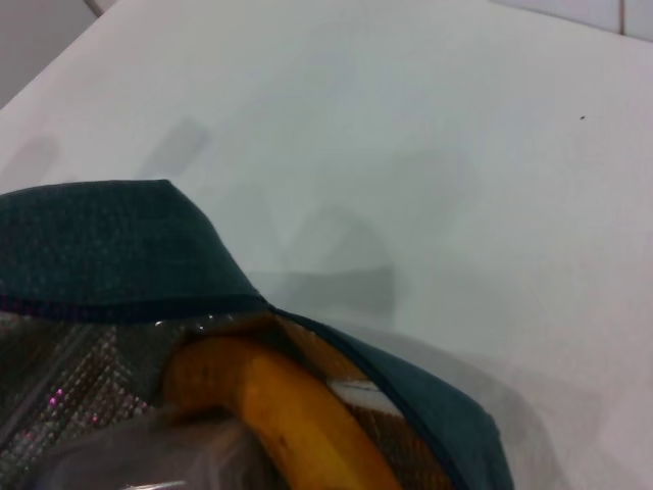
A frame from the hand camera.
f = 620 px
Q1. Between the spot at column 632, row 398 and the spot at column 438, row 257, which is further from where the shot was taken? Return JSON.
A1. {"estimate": "spot at column 438, row 257"}

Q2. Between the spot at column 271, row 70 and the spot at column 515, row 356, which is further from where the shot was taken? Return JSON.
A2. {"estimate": "spot at column 271, row 70"}

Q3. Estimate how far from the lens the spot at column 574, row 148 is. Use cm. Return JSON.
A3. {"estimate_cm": 37.0}

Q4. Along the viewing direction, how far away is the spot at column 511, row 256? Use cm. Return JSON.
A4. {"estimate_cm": 34.7}

